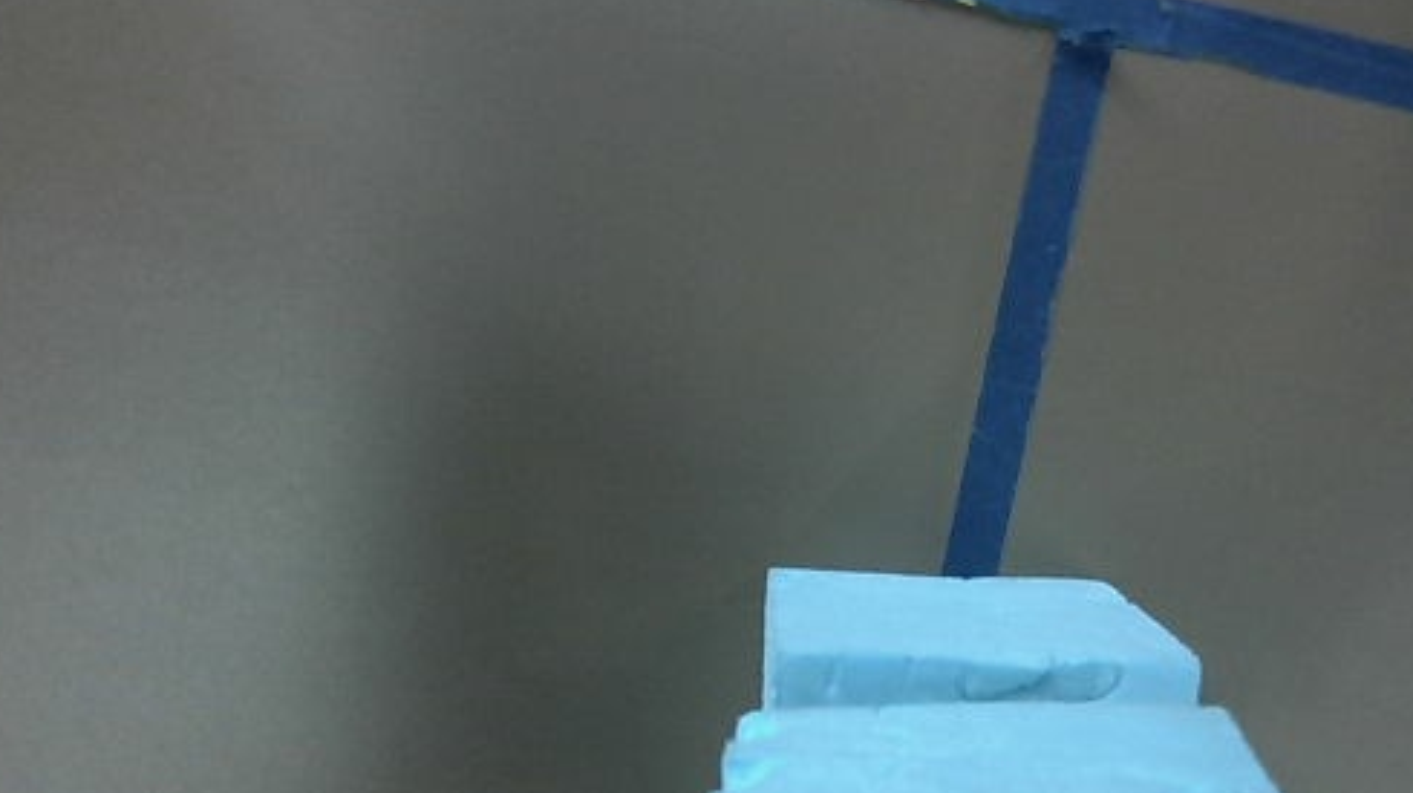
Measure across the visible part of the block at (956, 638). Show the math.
Actual span: about 6.1 cm
Edge pixels: (765, 638), (1175, 638)
Apparent span = 1175 - 765 = 410 px
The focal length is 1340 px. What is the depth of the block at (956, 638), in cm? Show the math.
Depth = focal length * actual span / apparent span = 1340 * 6.1 / 410 = 19.9 cm
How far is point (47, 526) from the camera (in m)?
0.226
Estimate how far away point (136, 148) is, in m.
0.217
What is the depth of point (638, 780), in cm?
24.1
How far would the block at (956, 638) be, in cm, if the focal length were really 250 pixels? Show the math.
Depth = focal length * actual span / apparent span = 250 * 6.1 / 410 = 3.7 cm
